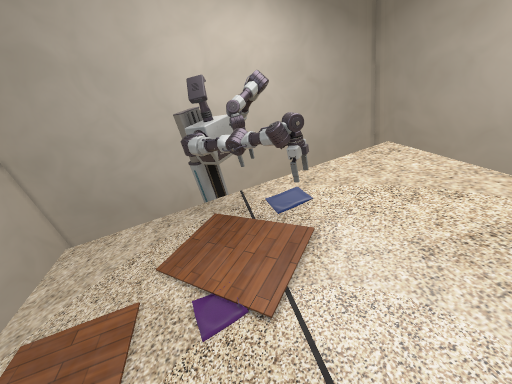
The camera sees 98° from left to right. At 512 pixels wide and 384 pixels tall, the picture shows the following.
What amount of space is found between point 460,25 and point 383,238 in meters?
2.034

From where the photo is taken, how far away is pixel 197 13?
200.8 cm

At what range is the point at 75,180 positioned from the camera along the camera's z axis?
7.624 ft

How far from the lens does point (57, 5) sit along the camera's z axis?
1.772 metres

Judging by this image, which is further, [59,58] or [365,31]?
[365,31]

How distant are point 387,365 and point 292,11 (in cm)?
272.4

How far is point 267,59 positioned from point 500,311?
2.459 m

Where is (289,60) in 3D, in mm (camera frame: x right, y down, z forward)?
(352, -1381, 2357)

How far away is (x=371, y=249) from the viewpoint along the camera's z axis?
2.529ft

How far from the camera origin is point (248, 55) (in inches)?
88.35

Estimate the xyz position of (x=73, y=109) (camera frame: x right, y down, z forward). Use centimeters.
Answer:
(-168.6, -76.2, 207.3)

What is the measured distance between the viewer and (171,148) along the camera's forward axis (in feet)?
7.966

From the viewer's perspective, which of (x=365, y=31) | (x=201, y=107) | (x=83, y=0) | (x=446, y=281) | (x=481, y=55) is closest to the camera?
(x=446, y=281)

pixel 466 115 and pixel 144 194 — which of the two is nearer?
pixel 466 115

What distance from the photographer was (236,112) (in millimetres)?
1189

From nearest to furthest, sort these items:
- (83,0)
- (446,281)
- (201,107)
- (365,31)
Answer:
(446,281), (201,107), (83,0), (365,31)

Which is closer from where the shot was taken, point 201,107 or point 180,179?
point 201,107

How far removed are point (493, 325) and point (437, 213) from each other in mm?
426

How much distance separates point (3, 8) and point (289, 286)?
9.273 feet

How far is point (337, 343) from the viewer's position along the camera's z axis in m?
0.551

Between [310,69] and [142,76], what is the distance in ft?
5.616

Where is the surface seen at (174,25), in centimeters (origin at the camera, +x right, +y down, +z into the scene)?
(-72.8, -148.7, 200.3)

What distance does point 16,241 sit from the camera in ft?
6.583
